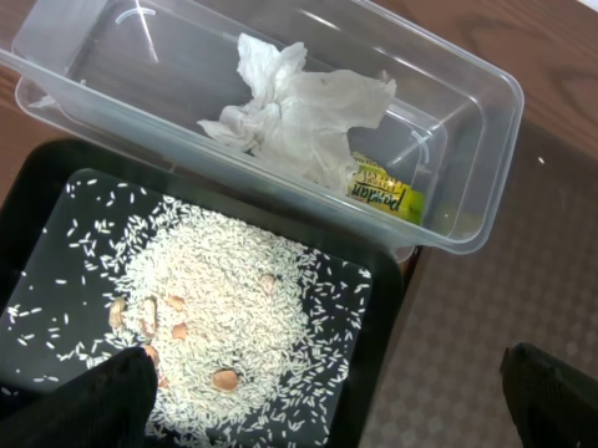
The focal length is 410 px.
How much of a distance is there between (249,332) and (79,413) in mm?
247

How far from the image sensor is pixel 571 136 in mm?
394

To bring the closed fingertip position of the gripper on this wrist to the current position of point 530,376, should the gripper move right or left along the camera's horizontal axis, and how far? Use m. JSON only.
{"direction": "right", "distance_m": 0.044}

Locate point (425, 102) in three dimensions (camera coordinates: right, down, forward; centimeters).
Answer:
(10.3, -9.9, 32.3)

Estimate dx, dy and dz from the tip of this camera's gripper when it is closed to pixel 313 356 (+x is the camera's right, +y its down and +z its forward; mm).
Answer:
(6, 70, 223)

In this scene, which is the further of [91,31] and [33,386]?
[91,31]

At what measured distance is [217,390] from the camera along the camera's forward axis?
11.88 inches

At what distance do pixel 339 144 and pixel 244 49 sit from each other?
0.109m

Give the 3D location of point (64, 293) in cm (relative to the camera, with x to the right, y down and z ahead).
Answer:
(-16.7, 4.9, 29.8)

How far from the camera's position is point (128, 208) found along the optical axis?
0.314 metres

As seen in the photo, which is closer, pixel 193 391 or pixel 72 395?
pixel 72 395

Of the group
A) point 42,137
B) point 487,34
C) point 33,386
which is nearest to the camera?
point 33,386

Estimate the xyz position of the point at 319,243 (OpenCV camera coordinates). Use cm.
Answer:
(1.7, 1.6, 32.9)

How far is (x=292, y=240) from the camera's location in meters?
0.329

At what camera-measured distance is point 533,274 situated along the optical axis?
14.16 inches

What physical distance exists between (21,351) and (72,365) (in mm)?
35

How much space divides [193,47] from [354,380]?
0.989 ft

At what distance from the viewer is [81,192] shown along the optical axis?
12.24 inches

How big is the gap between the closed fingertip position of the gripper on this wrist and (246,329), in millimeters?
226

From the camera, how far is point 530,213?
369 mm

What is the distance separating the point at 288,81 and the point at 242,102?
4.8 cm

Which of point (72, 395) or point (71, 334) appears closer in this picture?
point (72, 395)

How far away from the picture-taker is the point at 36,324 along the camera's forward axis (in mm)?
292

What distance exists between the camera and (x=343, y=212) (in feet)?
0.921

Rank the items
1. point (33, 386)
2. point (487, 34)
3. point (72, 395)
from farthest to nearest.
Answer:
1. point (487, 34)
2. point (33, 386)
3. point (72, 395)

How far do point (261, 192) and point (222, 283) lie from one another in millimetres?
76

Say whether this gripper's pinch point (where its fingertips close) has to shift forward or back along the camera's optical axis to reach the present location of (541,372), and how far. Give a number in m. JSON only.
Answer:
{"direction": "back", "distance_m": 0.018}
